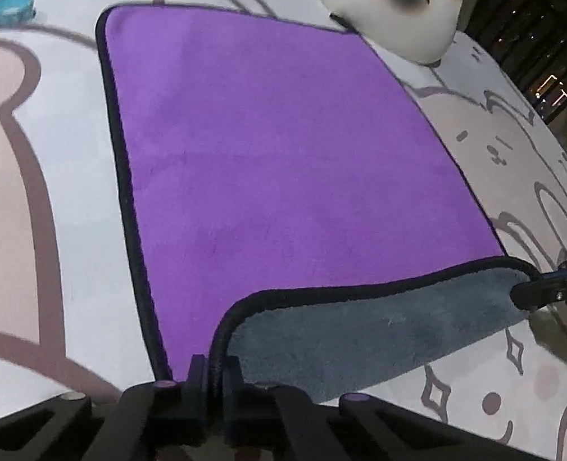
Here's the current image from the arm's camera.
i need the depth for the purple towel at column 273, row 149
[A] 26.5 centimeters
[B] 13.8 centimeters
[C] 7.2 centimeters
[A]
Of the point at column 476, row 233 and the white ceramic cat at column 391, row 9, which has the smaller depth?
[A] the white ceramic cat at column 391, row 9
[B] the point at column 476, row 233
[B]
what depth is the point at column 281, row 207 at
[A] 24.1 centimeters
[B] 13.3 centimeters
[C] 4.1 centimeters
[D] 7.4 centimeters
[A]
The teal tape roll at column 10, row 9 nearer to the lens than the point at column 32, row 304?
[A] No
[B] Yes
[A]
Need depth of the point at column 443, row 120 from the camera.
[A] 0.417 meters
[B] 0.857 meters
[A]
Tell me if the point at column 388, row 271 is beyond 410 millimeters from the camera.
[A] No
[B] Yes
[A]
